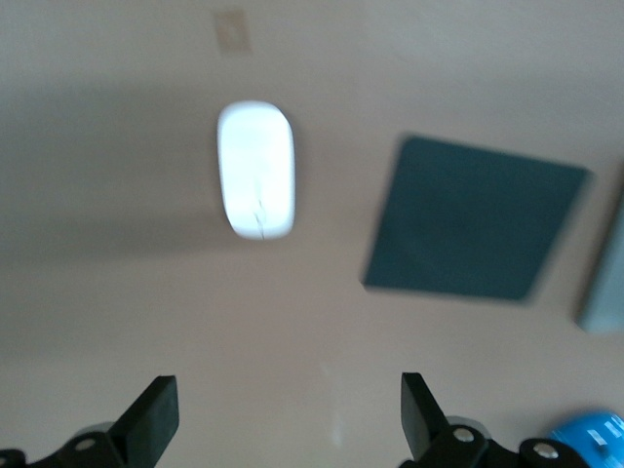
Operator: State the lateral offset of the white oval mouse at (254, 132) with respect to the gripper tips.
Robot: 39mm left.
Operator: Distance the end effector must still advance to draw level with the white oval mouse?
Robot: 157mm.
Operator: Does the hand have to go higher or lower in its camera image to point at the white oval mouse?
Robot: Up.
